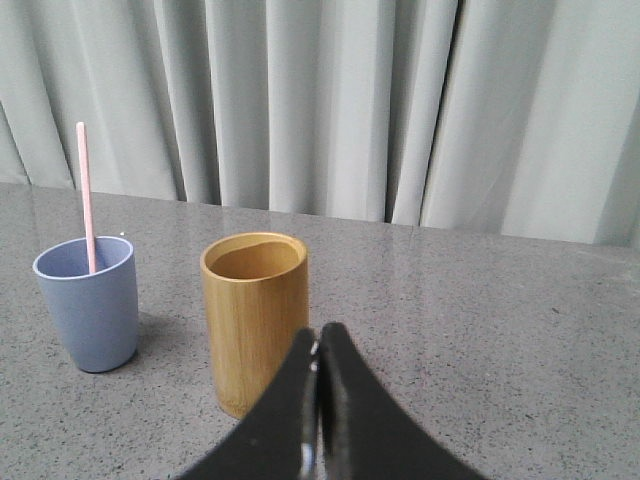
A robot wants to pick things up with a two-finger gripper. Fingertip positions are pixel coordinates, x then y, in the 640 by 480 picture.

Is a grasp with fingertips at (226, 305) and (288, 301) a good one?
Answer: No

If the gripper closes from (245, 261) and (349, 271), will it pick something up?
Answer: No

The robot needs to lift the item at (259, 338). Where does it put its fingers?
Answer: [[197, 292], [314, 284]]

